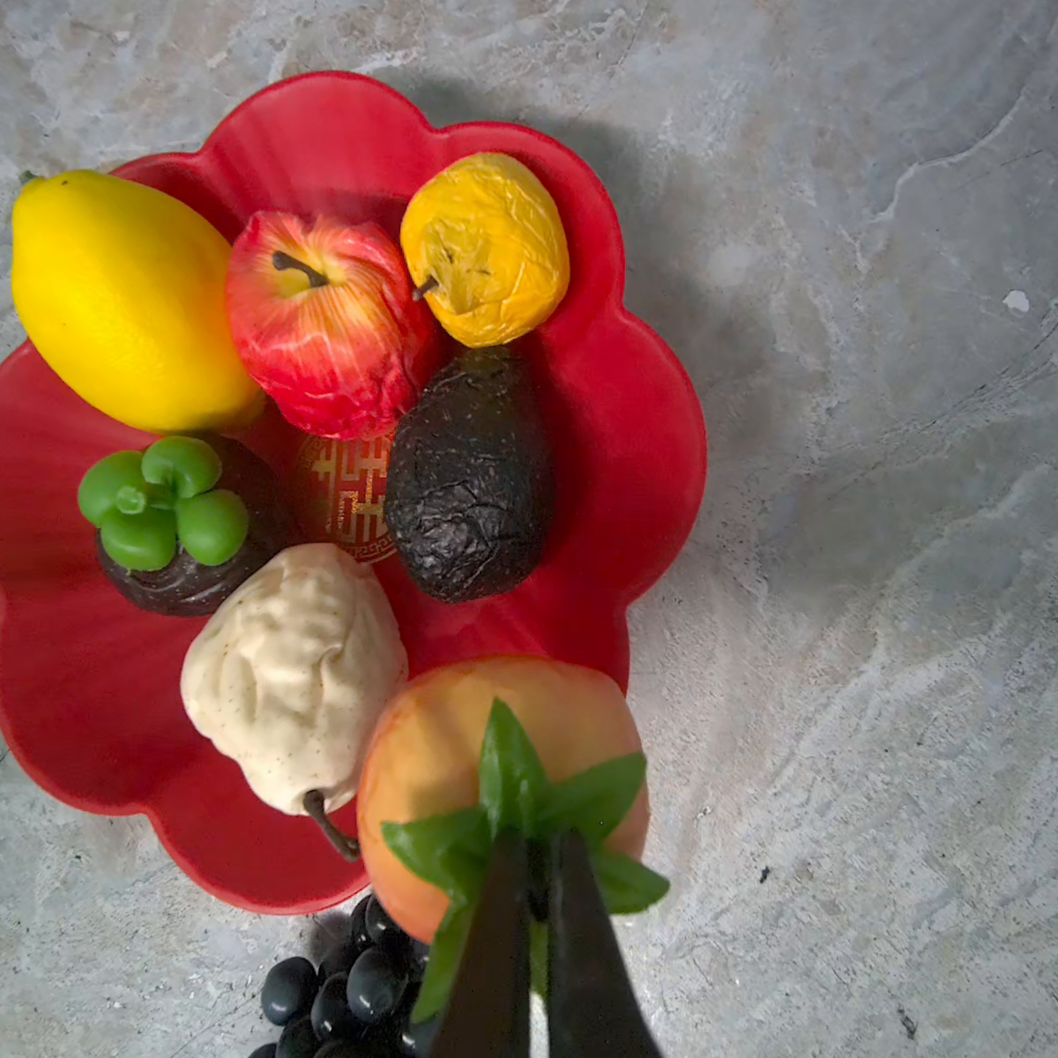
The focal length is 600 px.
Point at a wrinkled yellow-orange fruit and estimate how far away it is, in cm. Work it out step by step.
Location: (480, 222)
Opposite edges: (434, 284), (555, 206)
Span in pixels = sqrt((555 - 434)^2 + (284 - 206)^2) = 144 px
Actual span: about 4.4 cm
Distance = focal length * actual span / span in pixels = 600 * 4.4 / 144 = 18.3 cm
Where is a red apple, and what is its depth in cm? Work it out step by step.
Location: (333, 332)
Opposite edges: (243, 361), (409, 275)
Span in pixels = sqrt((409 - 243)^2 + (361 - 275)^2) = 187 px
Actual span: about 5.6 cm
Distance = focal length * actual span / span in pixels = 600 * 5.6 / 187 = 18.0 cm
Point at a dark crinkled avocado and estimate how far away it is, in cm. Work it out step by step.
Location: (469, 497)
Opposite edges: (442, 368), (492, 595)
Span in pixels = sqrt((492 - 442)^2 + (595 - 368)^2) = 232 px
Actual span: about 7.1 cm
Distance = focal length * actual span / span in pixels = 600 * 7.1 / 232 = 18.4 cm
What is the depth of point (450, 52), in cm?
25.9
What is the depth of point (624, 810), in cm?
10.0
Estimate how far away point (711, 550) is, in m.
0.221
